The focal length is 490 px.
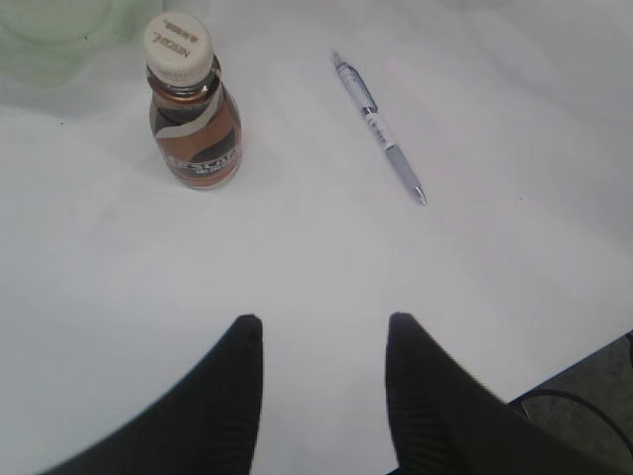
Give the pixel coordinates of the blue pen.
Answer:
(381, 130)

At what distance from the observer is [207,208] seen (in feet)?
1.26

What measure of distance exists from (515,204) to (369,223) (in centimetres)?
13.1

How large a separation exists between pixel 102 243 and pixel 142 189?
0.165 feet

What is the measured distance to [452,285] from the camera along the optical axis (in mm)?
398

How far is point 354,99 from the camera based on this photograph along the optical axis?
41.9 centimetres

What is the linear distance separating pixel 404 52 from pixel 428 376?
1.300 feet

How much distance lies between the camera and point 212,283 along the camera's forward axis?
371 millimetres

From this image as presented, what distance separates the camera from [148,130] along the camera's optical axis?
0.39 m

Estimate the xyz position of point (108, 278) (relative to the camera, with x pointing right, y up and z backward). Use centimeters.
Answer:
(-15.4, -4.2, -36.2)

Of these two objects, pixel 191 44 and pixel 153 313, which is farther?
pixel 153 313

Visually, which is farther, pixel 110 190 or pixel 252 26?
pixel 252 26

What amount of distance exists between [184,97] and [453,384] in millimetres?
218

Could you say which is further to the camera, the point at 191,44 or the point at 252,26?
the point at 252,26

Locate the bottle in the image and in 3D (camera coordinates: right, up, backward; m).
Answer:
(193, 110), at (-0.069, 0.062, -0.271)

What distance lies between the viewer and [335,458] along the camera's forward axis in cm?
35.9

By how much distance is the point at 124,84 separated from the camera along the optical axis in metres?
0.39

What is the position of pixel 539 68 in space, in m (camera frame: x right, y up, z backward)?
(0.205, 0.141, -0.453)

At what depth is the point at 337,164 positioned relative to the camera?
40.6 centimetres
